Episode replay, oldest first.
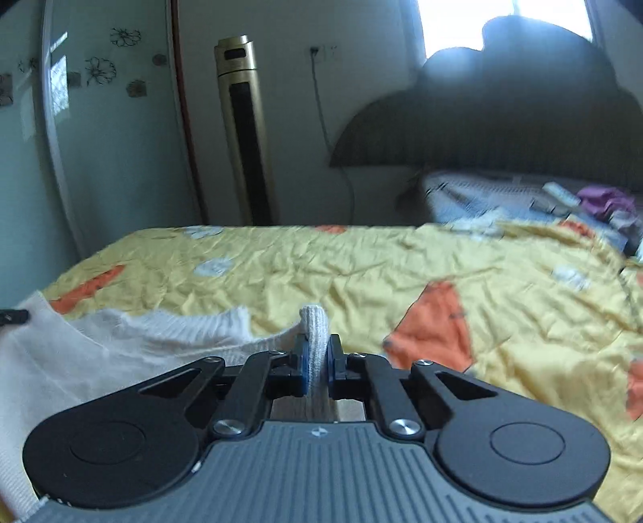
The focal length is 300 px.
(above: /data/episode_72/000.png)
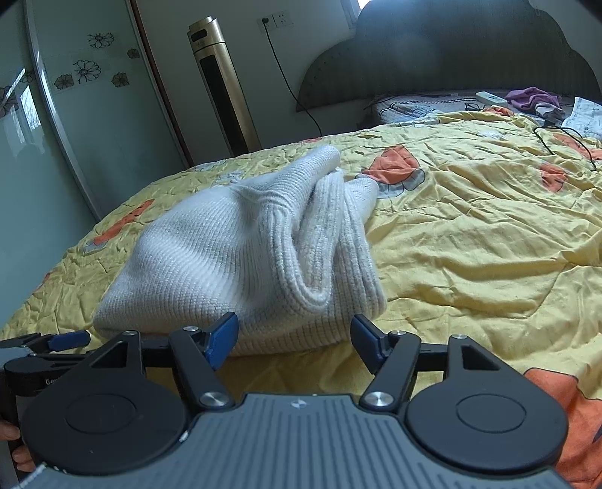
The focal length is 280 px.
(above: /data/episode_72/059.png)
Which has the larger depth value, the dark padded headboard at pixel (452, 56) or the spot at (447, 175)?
The dark padded headboard at pixel (452, 56)
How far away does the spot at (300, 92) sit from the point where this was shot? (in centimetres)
129.2 cm
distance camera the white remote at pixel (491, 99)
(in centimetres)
77.9 cm
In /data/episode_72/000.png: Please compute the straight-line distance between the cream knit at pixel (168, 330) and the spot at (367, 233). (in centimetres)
39.6 cm
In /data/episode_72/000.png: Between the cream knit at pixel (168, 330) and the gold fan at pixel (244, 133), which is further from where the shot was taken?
The gold fan
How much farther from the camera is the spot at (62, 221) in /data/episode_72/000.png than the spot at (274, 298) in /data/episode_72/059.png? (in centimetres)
60.6 cm
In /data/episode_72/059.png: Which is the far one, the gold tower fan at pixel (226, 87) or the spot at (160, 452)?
The gold tower fan at pixel (226, 87)
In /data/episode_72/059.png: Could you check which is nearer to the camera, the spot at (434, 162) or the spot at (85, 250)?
The spot at (434, 162)
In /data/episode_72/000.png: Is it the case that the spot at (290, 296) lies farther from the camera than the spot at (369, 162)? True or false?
False
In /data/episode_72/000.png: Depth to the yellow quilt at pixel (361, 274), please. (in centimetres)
42.9 cm
